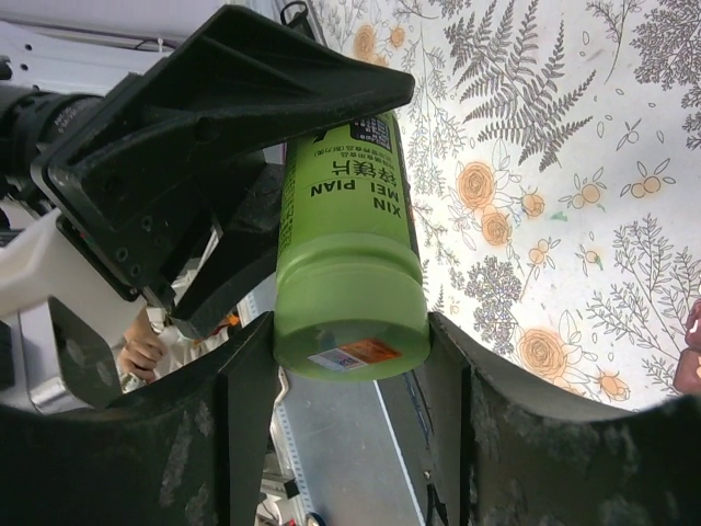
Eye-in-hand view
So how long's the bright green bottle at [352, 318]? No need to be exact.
Roughly 4 in at its longest.
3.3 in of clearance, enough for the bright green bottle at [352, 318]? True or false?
True
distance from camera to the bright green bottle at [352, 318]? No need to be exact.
The depth is 5 in.
